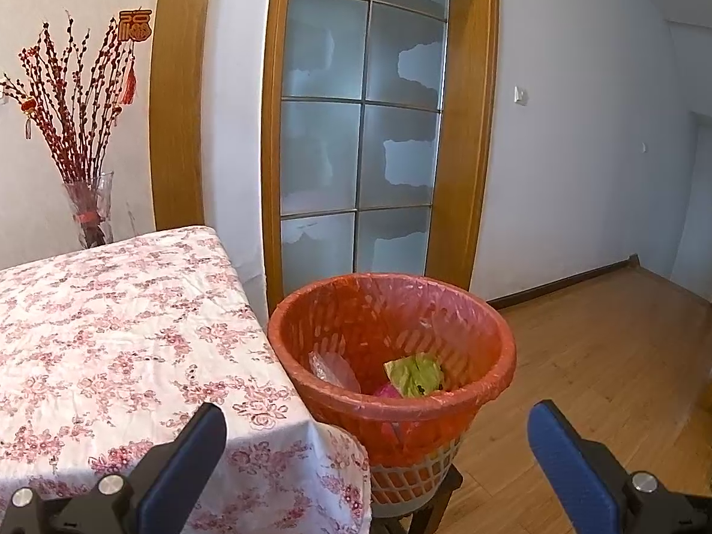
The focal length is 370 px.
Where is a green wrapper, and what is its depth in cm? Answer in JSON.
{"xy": [415, 374], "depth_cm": 51.8}
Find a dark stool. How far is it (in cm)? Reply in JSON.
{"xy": [410, 531], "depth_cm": 68.1}
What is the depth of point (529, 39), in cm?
142.2
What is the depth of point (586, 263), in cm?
260.1
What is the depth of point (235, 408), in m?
0.27
